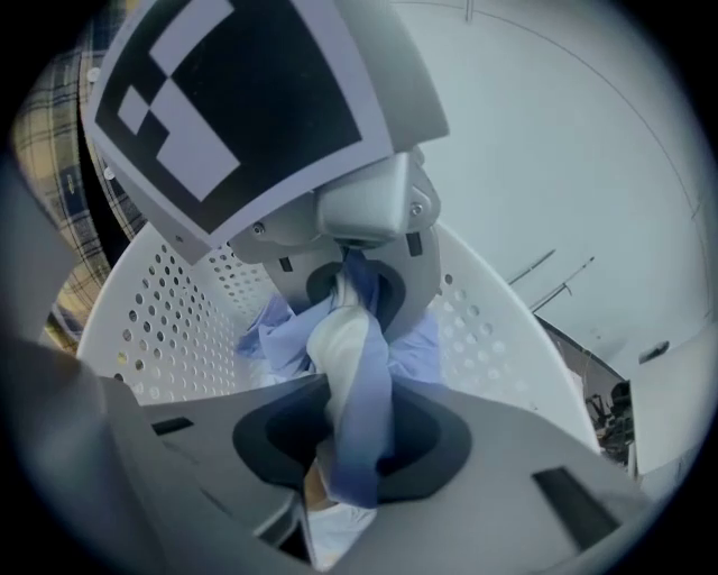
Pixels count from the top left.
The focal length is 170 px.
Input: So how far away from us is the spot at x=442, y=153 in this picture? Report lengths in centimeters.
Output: 89.6
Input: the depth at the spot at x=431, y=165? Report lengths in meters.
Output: 0.988
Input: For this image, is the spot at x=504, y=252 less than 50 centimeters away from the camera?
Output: no
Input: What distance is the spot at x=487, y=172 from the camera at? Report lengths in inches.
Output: 32.8
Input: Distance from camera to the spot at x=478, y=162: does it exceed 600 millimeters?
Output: yes
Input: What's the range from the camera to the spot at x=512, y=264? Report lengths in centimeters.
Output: 112.5
